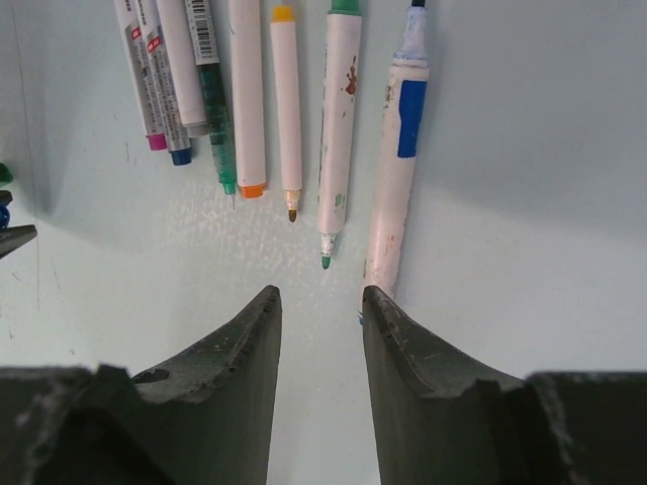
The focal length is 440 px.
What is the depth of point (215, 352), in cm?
8.9
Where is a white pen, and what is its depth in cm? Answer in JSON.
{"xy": [408, 71], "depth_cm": 15.4}
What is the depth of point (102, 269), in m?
0.261
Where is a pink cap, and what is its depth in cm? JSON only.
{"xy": [156, 138], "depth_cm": 20.3}
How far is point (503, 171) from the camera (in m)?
0.168
